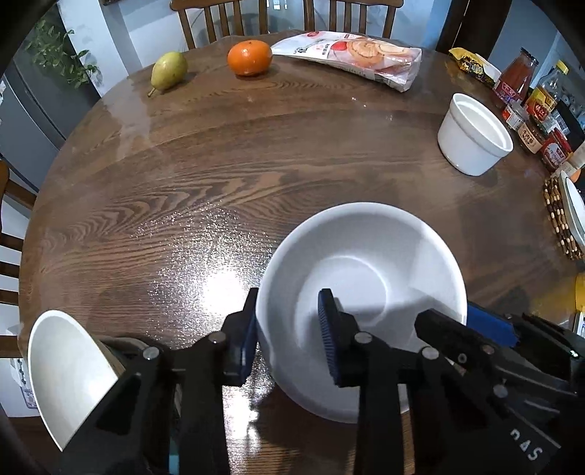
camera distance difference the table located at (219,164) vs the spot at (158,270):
1.4 inches
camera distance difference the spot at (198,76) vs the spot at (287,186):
3.1 inches
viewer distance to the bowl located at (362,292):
5.7 inches
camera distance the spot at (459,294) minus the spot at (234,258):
-2.4 inches
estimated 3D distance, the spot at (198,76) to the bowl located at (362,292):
14.5 inches
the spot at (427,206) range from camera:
6.9 inches
